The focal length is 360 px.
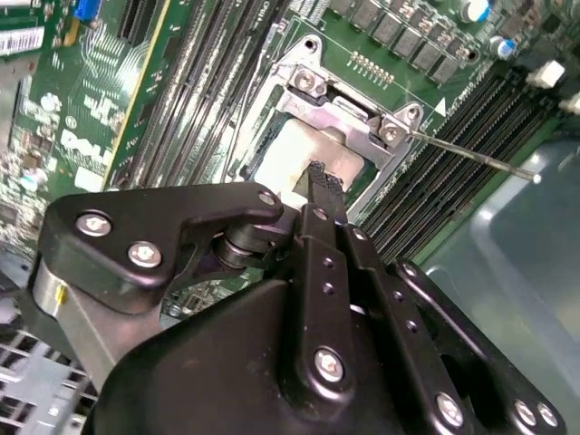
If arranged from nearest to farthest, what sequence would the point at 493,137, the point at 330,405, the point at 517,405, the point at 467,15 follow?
the point at 330,405 → the point at 517,405 → the point at 467,15 → the point at 493,137

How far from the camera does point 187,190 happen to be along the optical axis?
0.10 meters

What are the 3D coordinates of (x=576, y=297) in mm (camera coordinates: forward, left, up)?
(130, -105, -30)

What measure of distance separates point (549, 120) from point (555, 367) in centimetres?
10.9

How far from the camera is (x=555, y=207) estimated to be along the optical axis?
0.507 ft

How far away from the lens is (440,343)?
0.10 meters

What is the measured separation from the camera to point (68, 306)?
69 mm

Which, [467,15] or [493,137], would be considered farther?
[493,137]

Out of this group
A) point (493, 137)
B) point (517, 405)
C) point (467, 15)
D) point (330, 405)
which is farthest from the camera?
point (493, 137)

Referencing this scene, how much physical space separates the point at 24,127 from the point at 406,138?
18.6 centimetres

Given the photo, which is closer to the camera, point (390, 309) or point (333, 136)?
point (390, 309)

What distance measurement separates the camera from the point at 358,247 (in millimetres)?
114

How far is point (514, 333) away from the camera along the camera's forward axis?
5.67 inches

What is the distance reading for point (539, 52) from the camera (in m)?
0.14

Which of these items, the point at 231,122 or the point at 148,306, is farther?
the point at 231,122

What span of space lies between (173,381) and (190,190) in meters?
0.06

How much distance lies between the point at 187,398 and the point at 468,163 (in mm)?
168

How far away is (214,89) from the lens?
0.16 meters

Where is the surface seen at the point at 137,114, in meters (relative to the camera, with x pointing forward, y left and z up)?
(0.146, 0.062, 0.041)

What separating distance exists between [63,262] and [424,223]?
0.17m

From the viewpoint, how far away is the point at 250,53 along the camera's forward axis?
153 millimetres

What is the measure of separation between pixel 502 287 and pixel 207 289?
163 mm

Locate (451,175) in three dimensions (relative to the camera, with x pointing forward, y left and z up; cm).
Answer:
(18.1, -8.2, 2.0)
